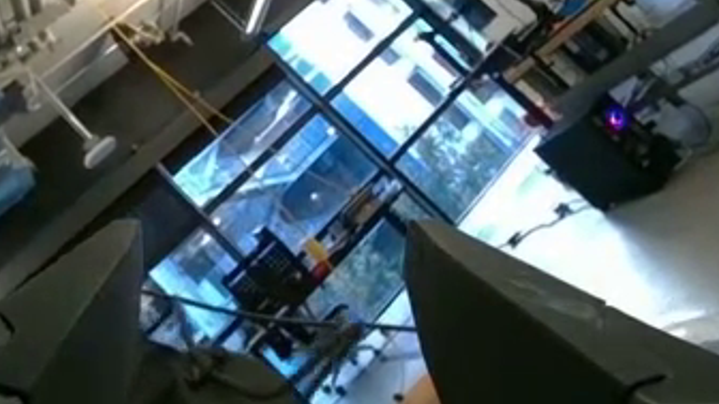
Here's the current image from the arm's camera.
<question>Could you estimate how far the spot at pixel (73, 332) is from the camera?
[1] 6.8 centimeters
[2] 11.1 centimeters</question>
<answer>1</answer>
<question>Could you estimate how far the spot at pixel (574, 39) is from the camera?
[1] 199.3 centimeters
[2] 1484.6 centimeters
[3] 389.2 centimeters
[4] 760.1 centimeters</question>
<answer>3</answer>
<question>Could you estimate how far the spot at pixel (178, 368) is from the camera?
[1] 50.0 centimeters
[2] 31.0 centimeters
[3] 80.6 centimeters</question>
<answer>1</answer>
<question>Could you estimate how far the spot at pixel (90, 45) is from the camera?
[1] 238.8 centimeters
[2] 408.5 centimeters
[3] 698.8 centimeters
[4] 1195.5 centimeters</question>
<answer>2</answer>
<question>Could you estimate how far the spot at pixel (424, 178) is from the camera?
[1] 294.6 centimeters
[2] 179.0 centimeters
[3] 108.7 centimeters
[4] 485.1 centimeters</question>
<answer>4</answer>
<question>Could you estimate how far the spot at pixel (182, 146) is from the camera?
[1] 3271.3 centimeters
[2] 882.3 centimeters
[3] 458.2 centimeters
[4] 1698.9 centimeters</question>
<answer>3</answer>
